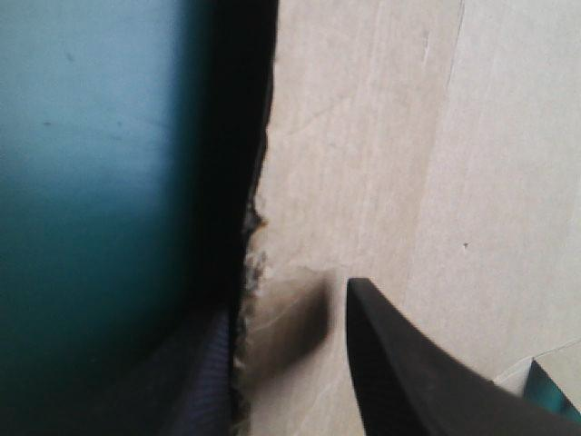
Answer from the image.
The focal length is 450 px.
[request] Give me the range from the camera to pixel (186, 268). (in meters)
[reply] 0.117 meters.
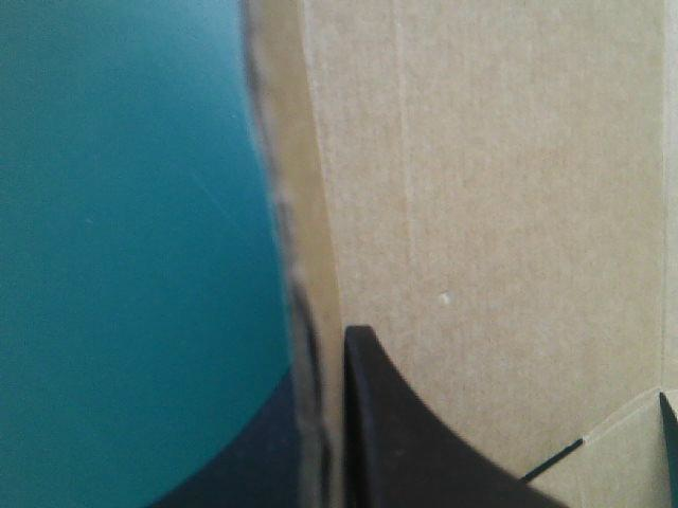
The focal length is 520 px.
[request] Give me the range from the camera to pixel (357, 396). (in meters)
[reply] 0.087 meters.
